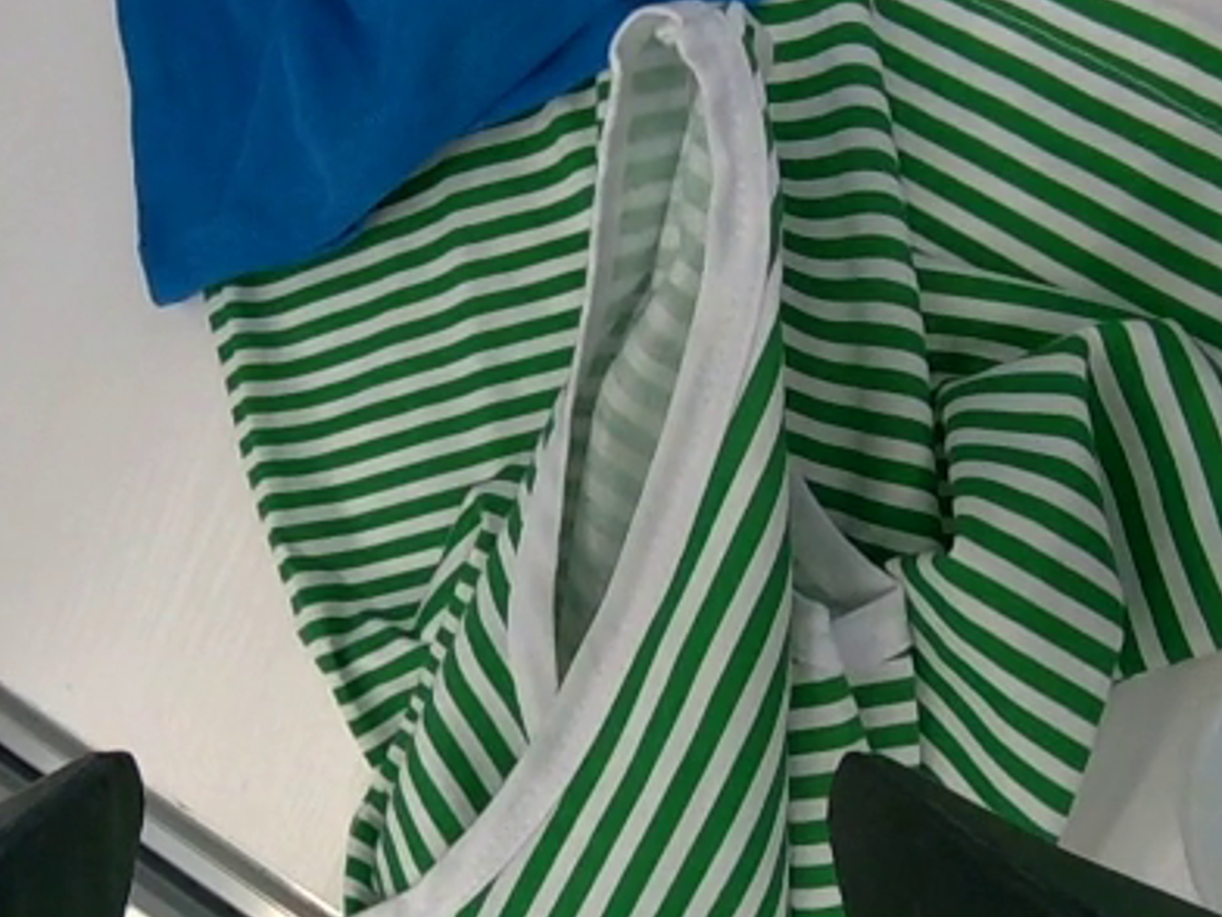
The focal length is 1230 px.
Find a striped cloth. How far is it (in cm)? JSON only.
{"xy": [902, 366], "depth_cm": 27.5}
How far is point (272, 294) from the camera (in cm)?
35.7
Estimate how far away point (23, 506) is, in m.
0.395
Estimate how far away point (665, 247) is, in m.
0.255
